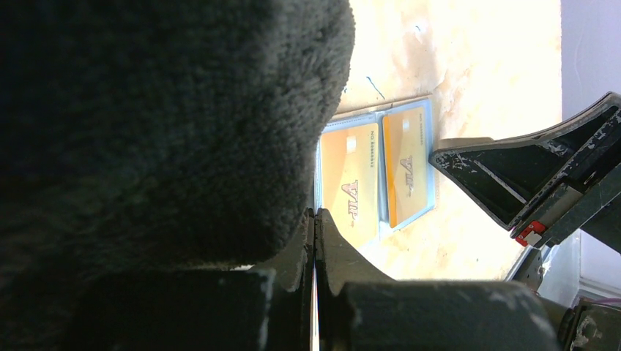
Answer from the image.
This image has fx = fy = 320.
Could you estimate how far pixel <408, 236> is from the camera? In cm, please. 27.6 cm.
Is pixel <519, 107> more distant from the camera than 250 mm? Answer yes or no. Yes.
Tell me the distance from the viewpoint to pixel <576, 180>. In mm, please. 188 mm.
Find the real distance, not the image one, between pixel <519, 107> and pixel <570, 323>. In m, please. 0.269 m.
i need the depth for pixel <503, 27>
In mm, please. 326 mm.
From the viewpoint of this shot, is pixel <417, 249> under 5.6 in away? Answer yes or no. No.
